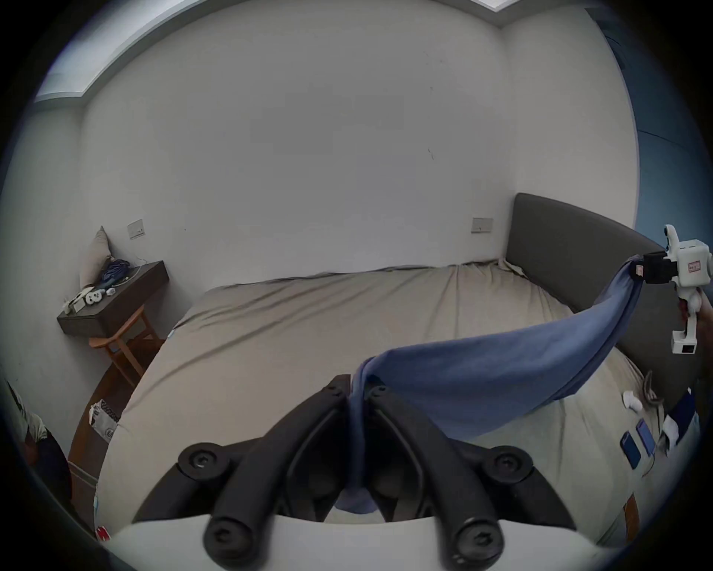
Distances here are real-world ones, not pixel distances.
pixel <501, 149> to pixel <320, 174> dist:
1099 millimetres
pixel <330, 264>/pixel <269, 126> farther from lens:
Pixel <330, 264>
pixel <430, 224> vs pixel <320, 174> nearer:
Pixel <320, 174>
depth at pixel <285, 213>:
977 millimetres
